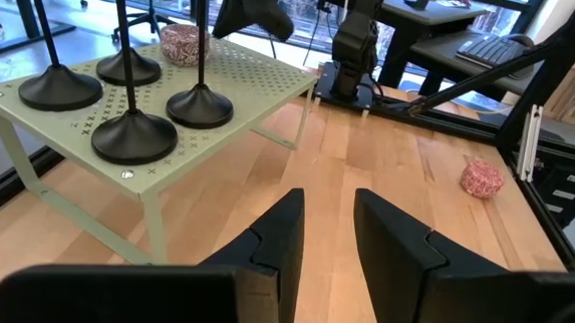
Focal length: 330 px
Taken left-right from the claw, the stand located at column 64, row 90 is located 234 mm left.
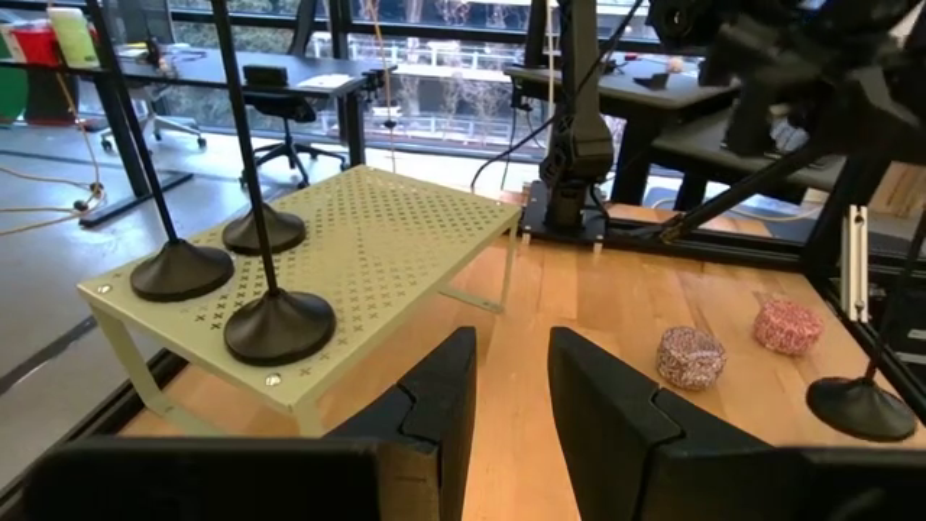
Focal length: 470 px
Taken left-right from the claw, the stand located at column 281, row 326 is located 126 mm left.
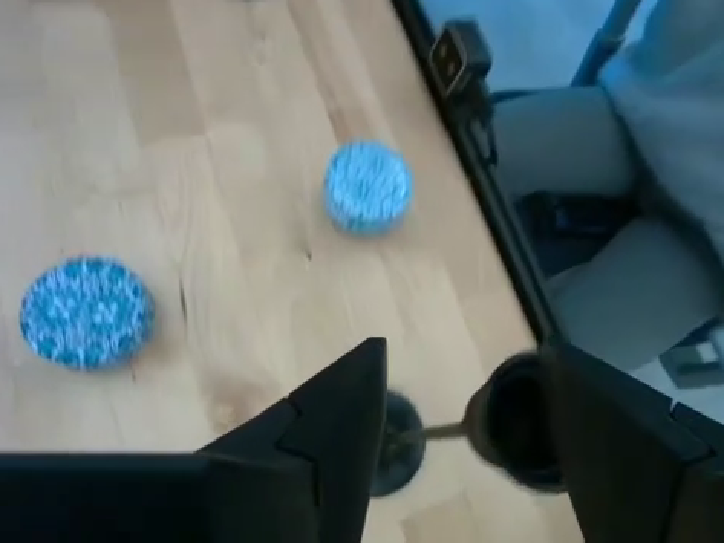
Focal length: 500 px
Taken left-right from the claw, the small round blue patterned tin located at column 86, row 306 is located 198 mm left.
